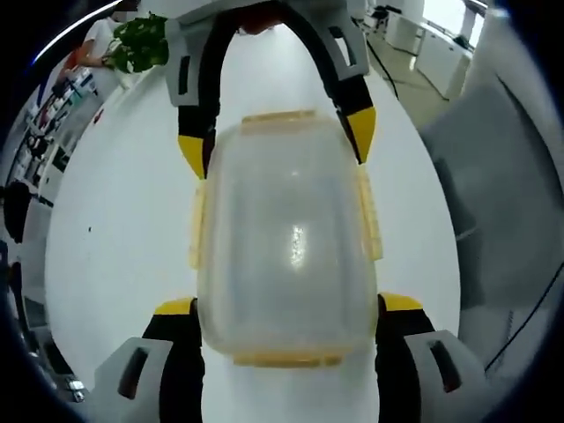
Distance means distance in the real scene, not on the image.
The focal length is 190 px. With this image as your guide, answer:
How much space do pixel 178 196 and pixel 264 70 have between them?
0.295 meters

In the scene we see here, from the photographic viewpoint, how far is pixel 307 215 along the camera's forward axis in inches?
6.65

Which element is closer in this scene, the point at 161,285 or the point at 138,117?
the point at 161,285

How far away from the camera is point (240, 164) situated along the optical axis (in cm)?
18.4

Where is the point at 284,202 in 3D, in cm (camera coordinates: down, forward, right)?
(-0.9, 17.4, -0.2)

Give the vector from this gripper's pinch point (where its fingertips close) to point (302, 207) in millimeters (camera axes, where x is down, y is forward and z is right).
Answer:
(-55, 47, 17)

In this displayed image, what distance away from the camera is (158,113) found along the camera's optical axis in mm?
289

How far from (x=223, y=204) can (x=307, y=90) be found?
23.2cm

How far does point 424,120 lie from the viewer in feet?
4.175

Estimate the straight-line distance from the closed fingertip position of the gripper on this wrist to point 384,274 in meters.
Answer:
0.104

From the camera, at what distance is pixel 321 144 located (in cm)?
18.6

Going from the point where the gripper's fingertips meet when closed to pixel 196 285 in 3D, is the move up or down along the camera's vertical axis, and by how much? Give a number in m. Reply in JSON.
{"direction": "down", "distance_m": 0.026}

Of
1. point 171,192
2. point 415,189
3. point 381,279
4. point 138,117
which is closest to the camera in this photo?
point 381,279

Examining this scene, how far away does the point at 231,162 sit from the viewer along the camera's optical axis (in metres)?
0.184

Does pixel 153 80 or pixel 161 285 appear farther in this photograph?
pixel 153 80

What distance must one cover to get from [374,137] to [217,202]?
8.22 inches

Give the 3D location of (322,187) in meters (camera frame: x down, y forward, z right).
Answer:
(-0.024, 0.175, 0.034)

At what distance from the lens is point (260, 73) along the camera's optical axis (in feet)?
0.966

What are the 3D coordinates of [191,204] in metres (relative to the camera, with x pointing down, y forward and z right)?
(-0.008, 0.200, -0.112)

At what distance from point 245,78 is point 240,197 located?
0.897ft

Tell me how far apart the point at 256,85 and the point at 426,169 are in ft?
1.004

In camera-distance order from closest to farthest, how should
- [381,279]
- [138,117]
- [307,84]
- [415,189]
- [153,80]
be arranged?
[381,279] < [415,189] < [307,84] < [138,117] < [153,80]

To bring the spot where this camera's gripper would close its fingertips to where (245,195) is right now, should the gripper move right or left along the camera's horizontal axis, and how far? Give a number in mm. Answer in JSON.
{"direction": "left", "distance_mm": 37}

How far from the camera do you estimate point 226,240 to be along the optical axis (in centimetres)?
16.6

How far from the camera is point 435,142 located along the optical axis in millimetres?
203

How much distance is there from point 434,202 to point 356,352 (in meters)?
0.193
